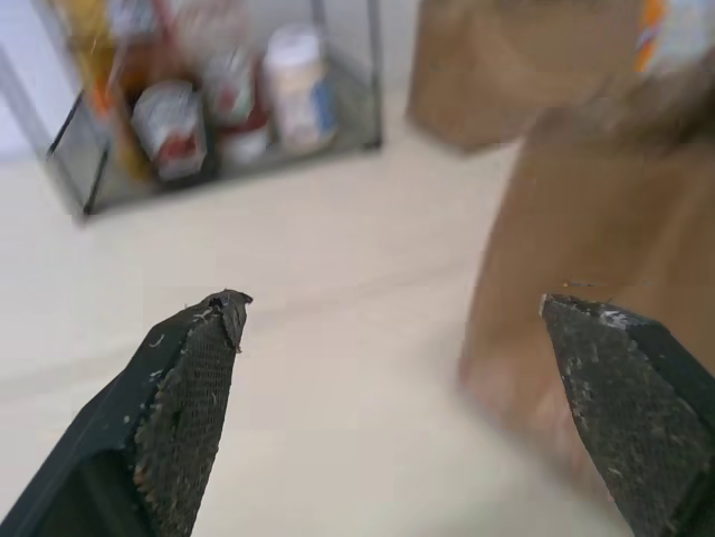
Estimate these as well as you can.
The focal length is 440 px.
Q1. What depth would a depth sensor at the camera report for the spot at pixel <106, 161>? (Unit: m)
A1. Depth: 0.455 m.

Q2. What depth would a depth sensor at the camera report for the spot at pixel <170, 58>? (Unit: m)
A2. Depth: 0.367 m.

Q3. What depth would a depth sensor at the camera report for the spot at pixel <203, 180>? (Unit: m)
A3. Depth: 0.415 m.

Q4. What depth would a depth sensor at the camera report for the spot at pixel <133, 34>? (Unit: m)
A4. Depth: 0.364 m.

Q5. What depth would a depth sensor at the camera report for the spot at pixel <213, 68>? (Unit: m)
A5. Depth: 0.398 m.

Q6. What depth would a depth sensor at the camera report for the spot at pixel <98, 219>? (Unit: m)
A6. Depth: 0.380 m.

Q7. Estimate depth: the spot at pixel <110, 96>. (Unit: m)
A7. Looks like 0.386 m.

